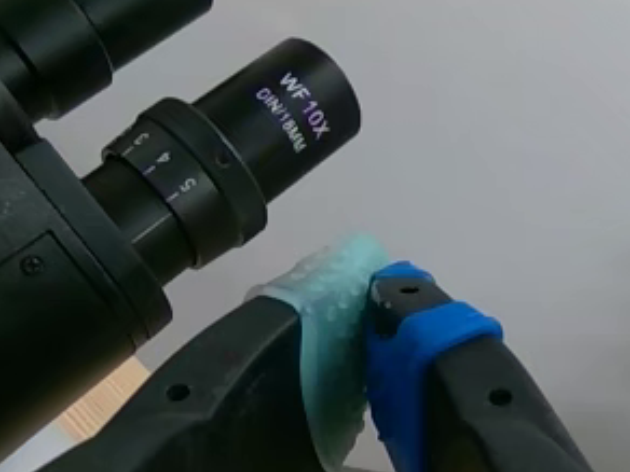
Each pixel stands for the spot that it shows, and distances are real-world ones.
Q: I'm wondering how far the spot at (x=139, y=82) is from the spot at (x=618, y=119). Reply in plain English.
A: Straight-line distance, the spot at (x=618, y=119) to the spot at (x=139, y=82): 630 mm.
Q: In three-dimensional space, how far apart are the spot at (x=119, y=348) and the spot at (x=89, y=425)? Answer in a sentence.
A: The segment joining the spot at (x=119, y=348) and the spot at (x=89, y=425) has a length of 407 mm.
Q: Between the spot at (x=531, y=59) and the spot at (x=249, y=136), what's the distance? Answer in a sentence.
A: Taking depth into account, the spot at (x=531, y=59) and the spot at (x=249, y=136) are 954 mm apart.
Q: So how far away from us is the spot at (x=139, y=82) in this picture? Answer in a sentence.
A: The estimated depth of the spot at (x=139, y=82) from the camera is 1130 mm.
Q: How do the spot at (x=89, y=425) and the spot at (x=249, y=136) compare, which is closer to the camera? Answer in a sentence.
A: Between the spot at (x=249, y=136) and the spot at (x=89, y=425), the nearer to the camera turns out to be the spot at (x=249, y=136).
